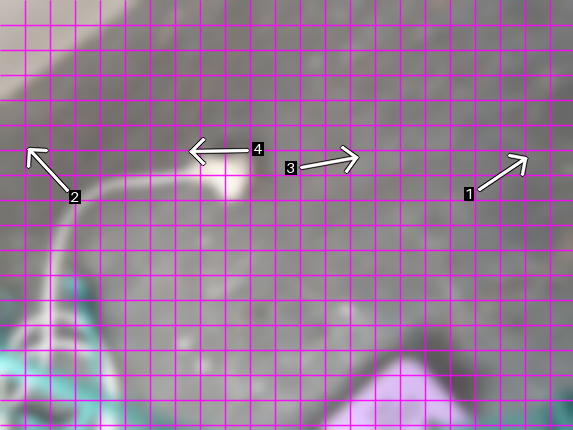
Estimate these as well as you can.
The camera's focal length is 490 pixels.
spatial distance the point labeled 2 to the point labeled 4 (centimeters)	23
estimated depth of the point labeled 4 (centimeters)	41
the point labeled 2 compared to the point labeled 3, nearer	point labeled 3
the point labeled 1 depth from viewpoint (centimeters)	31
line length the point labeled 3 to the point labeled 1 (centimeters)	9
